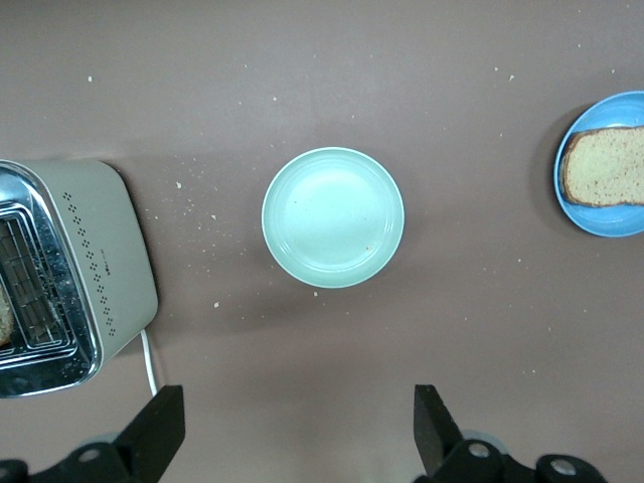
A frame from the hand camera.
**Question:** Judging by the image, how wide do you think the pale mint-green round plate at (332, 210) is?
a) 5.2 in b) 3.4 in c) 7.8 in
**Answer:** c)

